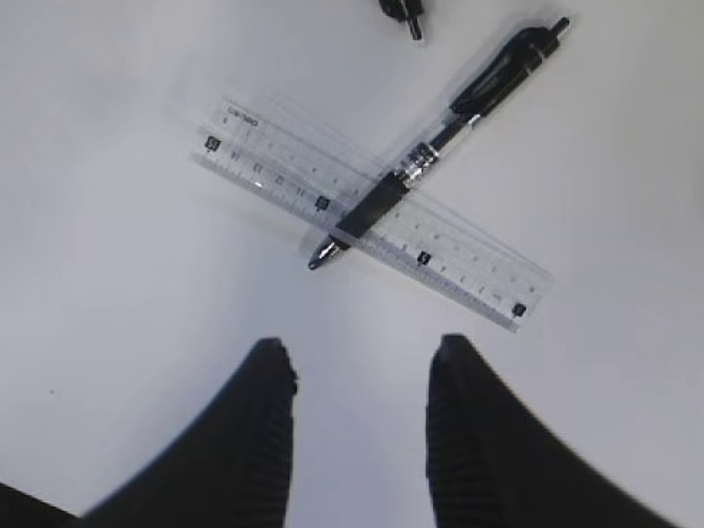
Could you check if the spot at pixel (175, 38) is closer to the camera than 50cm?
Yes.
Which one is closer to the lens, the spot at pixel (600, 527) or the spot at pixel (165, 248), in this image?
The spot at pixel (600, 527).
Give me the range from the camera to the spot at pixel (600, 144).
29.4cm.
